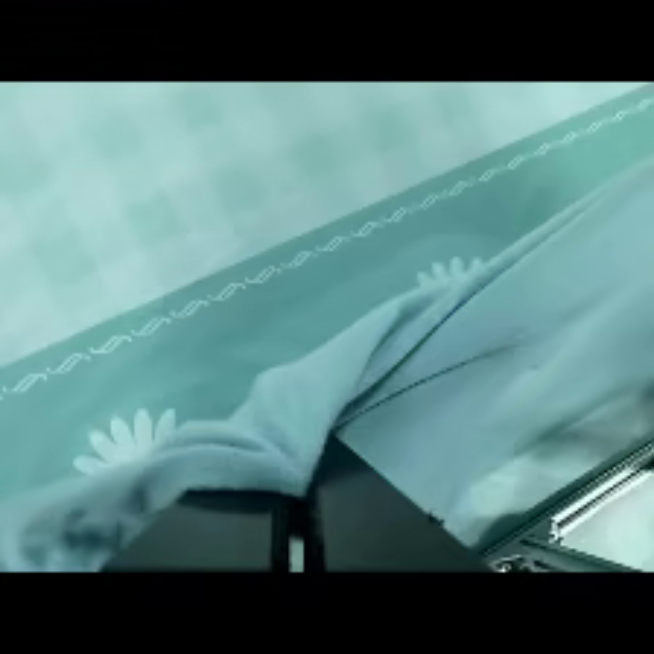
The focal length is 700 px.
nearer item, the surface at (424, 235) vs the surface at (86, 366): surface at (86, 366)
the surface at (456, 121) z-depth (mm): 665
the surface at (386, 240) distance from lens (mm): 630
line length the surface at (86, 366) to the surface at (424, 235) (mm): 317
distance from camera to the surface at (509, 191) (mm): 666
